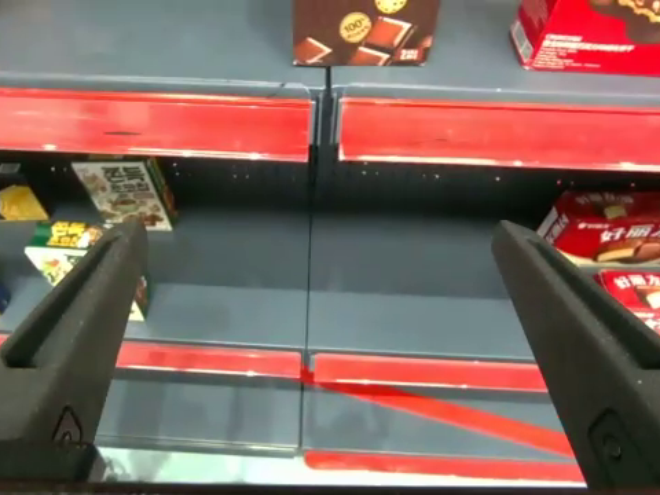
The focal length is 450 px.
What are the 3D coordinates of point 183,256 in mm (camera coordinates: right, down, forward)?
(-224, 14, 667)

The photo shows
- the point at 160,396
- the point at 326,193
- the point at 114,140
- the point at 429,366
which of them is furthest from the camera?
the point at 160,396

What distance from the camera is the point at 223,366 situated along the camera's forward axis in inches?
23.98

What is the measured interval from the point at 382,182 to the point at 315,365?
0.311 m

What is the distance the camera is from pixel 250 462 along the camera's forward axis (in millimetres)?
895

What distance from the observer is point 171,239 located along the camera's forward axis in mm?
684

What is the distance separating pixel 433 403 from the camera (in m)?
0.942

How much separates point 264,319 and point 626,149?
1.476ft

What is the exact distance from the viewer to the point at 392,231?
0.722 m

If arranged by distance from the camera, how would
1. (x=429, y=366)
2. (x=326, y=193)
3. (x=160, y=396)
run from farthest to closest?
(x=160, y=396) → (x=326, y=193) → (x=429, y=366)

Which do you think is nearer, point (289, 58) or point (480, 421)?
point (289, 58)

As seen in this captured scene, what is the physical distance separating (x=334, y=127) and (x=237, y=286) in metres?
0.409

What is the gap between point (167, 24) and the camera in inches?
12.19

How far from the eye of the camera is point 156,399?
0.908 meters

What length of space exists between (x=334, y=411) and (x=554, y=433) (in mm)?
436

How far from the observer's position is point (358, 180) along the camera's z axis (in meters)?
0.729

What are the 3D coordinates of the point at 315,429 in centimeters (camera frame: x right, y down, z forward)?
(-3.0, 36.6, 89.7)

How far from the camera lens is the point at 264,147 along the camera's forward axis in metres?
0.280

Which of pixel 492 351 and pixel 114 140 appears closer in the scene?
pixel 114 140

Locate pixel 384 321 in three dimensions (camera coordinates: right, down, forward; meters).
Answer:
(0.073, 0.102, 0.626)

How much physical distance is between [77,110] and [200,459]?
2.685 ft

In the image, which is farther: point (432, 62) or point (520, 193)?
point (520, 193)

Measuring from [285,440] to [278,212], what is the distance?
1.525 feet
